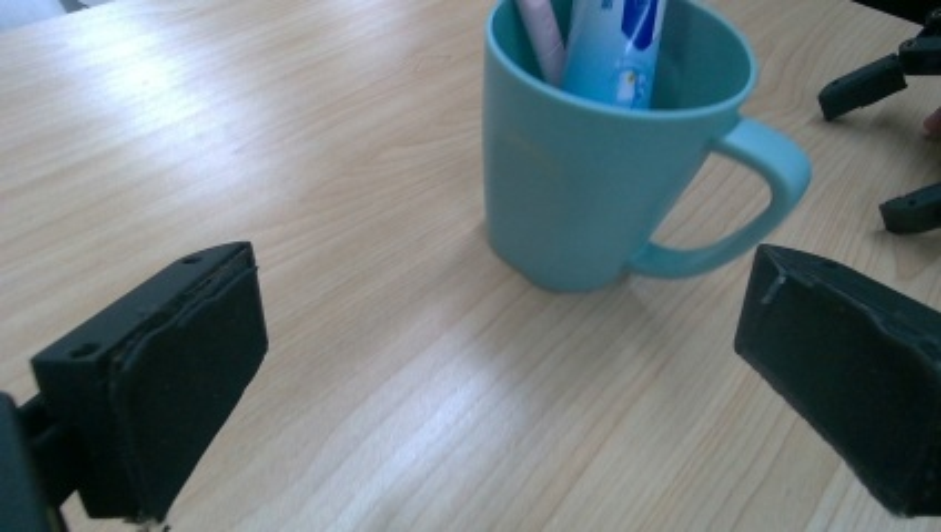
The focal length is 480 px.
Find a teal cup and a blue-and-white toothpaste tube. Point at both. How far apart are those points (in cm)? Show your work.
Teal cup: at (593, 162), depth ~ 15.0 cm
Blue-and-white toothpaste tube: at (615, 27), depth ~ 15.1 cm
Gap in the image plane ~ 4.4 cm
Depth gap = 15.1 - 15.0 = 0.1 cm
Total distance = sqrt(gap in the image plane**2 + depth gap**2) = sqrt(4.4**2 + 0.1**2) = 4.4 cm
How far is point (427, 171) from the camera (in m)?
0.26
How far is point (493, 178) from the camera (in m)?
0.19
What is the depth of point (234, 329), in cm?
8.2
